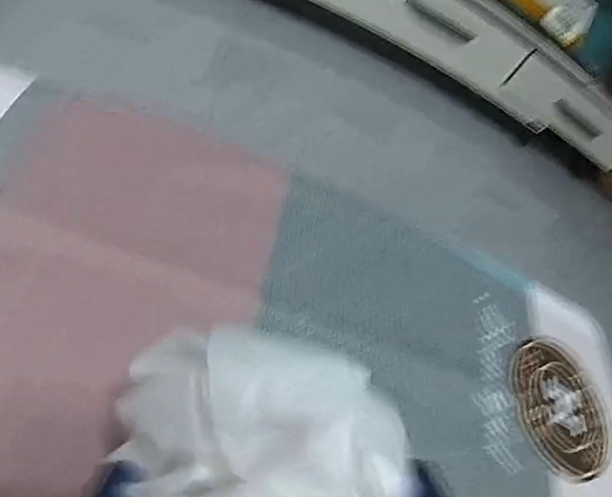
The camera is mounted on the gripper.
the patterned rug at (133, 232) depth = 17.9 centimetres
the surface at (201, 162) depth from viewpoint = 21.9 centimetres
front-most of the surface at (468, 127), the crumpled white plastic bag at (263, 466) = the crumpled white plastic bag at (263, 466)
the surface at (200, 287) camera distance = 17.8 centimetres
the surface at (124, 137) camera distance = 20.6 centimetres
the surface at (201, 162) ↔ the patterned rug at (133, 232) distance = 5.3 centimetres
